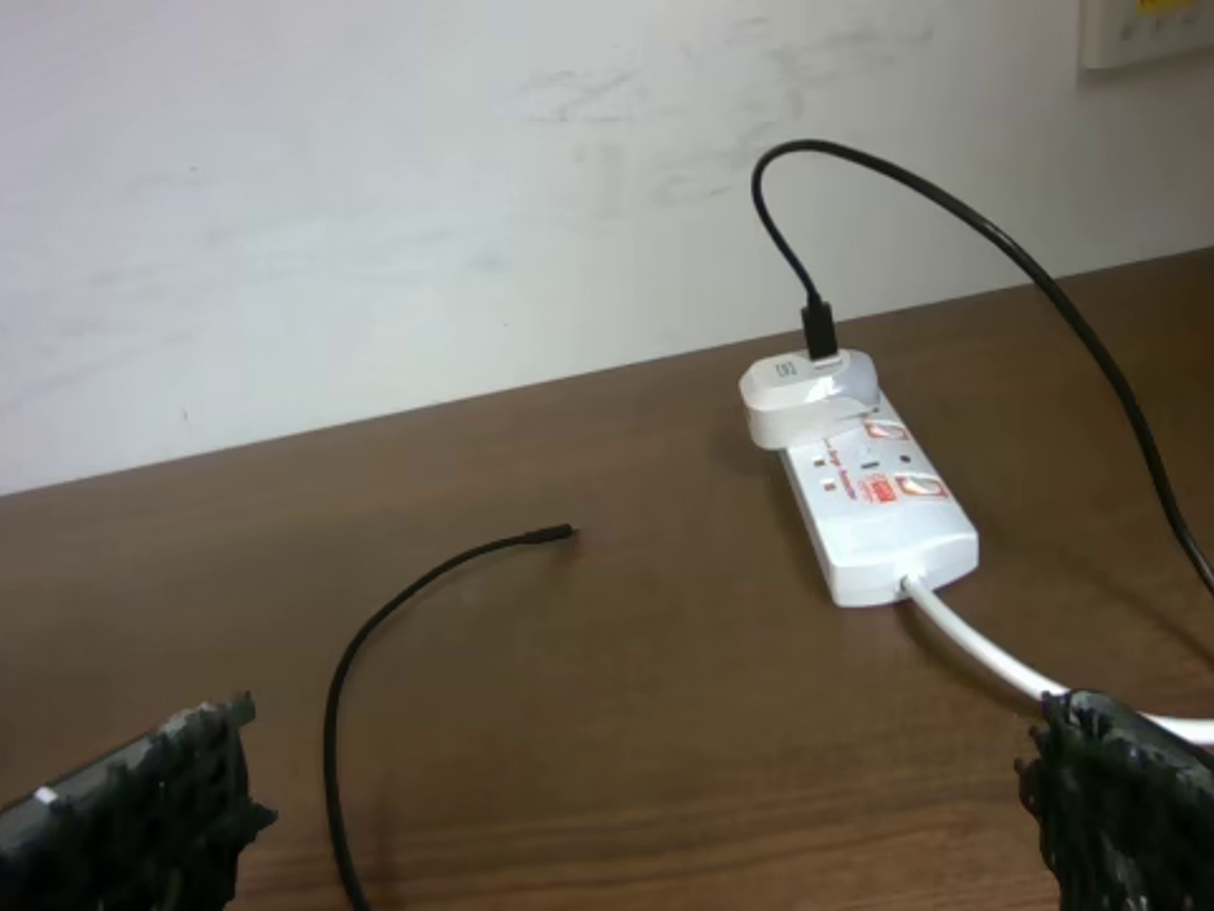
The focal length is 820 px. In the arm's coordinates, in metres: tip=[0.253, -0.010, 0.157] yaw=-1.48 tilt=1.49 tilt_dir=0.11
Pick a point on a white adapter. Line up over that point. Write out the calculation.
White adapter: pixel (889, 527)
Going straight down, the gripper lands: below the picture
Gap right in the picture: about 0.073 m
Gap up in the picture: about 0.221 m
Picture right, in the arm's axes = (cos(yaw), sin(yaw)) = (cos(-1.48), sin(-1.48)) = (0.091, -0.996)
Picture up, in the arm's axes = (-sin(yaw), cos(yaw)) = (0.996, 0.091)
Move = gap right * picture right + gap up * picture up = 0.073 * (0.091, -0.996) + 0.221 * (0.996, 0.091) = (0.227, -0.053) m
Goal = tip + move = (0.253, -0.010) + (0.227, -0.053) = (0.480, -0.063) m
Length of the move = sqrt(0.227^2 + (-0.053)^2) = 0.233 m
Lined up before the move (within 0.02 m)? 0.233 >= 0.02, so no
